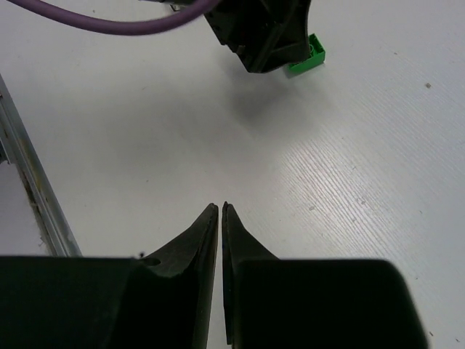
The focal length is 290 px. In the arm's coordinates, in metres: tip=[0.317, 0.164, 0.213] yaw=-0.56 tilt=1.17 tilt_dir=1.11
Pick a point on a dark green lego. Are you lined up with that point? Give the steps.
Dark green lego: at (317, 57)
Where the gripper would land if lowered straight down: (265, 236)
Gap right in the image ≈ 0.072 m
Gap up in the image ≈ 0.215 m
Image right, in the arm's axes = (cos(yaw), sin(yaw)) = (cos(-0.56), sin(-0.56)) = (0.847, -0.531)
Image up, in the arm's axes = (-sin(yaw), cos(yaw)) = (0.531, 0.847)
Move = gap right · image right + gap up · image up = 0.072 · (0.847, -0.531) + 0.215 · (0.531, 0.847) = (0.175, 0.144) m
New position = tip + move = (0.317, 0.164) + (0.175, 0.144) = (0.492, 0.308) m
Length of the move = √(0.175² + 0.144²) = 0.227 m
Lined up (within 0.02 m)? 0.227 ≥ 0.02, so no
